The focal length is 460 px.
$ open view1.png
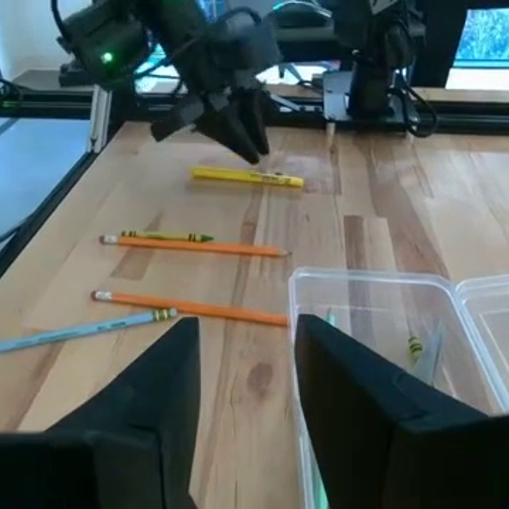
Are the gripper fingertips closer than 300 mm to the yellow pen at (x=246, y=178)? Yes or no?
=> No
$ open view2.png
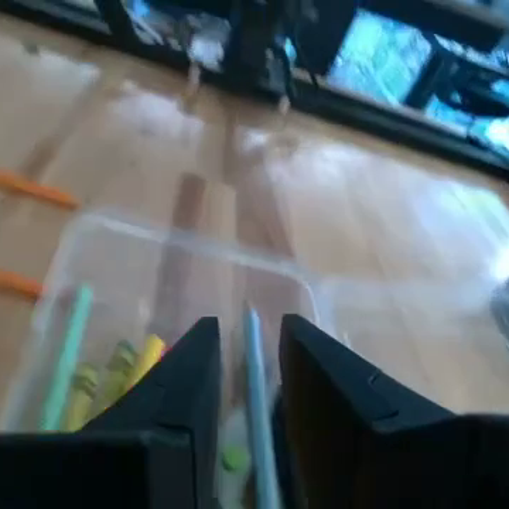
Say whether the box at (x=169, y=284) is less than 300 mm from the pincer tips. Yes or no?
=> Yes
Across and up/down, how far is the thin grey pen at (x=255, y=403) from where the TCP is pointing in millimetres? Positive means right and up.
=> (+11, -71)
